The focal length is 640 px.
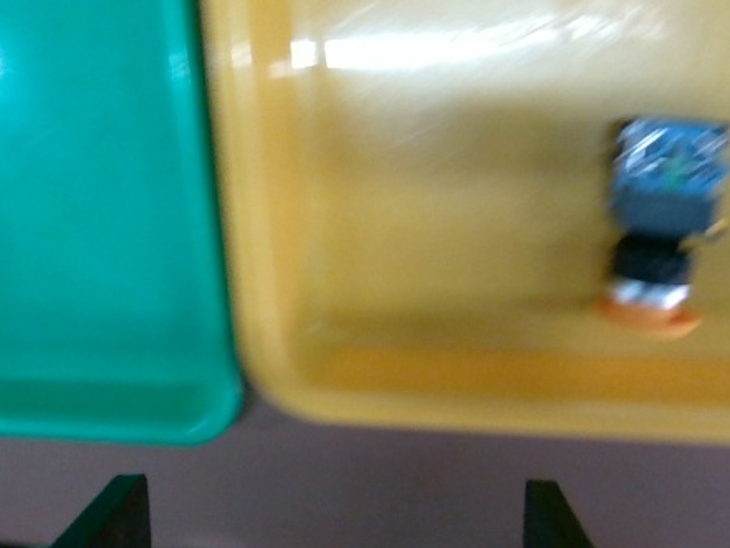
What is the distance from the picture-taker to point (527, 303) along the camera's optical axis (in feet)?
0.88

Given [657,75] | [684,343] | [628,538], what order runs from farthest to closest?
[628,538]
[684,343]
[657,75]

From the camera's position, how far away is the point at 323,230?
27.9 centimetres

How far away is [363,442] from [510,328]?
0.09m

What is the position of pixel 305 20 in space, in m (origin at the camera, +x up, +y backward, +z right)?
(0.102, -0.256, -0.024)

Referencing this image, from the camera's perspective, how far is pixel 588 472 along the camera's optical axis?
0.28 meters

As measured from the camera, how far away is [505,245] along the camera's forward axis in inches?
10.42

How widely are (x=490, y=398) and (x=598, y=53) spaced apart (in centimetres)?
14.0

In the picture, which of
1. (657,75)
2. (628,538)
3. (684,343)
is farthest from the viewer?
(628,538)

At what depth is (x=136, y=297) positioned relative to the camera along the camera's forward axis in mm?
307

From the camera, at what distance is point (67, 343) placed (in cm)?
32.2

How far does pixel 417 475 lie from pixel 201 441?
0.10 m

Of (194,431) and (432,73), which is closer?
(432,73)

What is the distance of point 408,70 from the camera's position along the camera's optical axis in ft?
0.83

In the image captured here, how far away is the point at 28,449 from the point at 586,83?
13.05 inches

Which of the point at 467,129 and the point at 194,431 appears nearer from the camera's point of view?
the point at 467,129

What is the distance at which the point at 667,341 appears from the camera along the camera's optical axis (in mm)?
261

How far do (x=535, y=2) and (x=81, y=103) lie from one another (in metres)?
0.20

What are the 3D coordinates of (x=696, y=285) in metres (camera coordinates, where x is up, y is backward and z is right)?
(-0.005, -0.254, 0.134)

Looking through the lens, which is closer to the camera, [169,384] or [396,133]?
[396,133]

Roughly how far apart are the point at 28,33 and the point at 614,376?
0.955 ft

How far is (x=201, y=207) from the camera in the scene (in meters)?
0.26

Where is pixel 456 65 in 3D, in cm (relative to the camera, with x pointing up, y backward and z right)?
(8.2, -24.8, 3.6)
